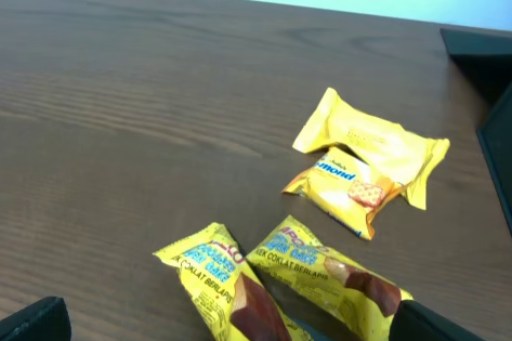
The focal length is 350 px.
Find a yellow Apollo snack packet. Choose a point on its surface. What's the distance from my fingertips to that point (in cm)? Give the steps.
Where the fingertips would meet: pixel (224, 317), depth ≈ 9.5 cm
Yellow Apollo snack packet: pixel (404, 154), depth ≈ 27.9 cm
Forward = object depth − fingertip depth = 27.9 − 9.5 = 18.4 cm
Right of the fingertips ≈ 14.1 cm
Down from the fingertips ≈ -6.5 cm
Straight-line distance = √(forward² + right² + down²) = √(18.4² + 14.1² + (-6.5)²) = 24.1 cm
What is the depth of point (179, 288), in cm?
23.0
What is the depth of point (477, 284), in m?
0.239
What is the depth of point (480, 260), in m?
0.251
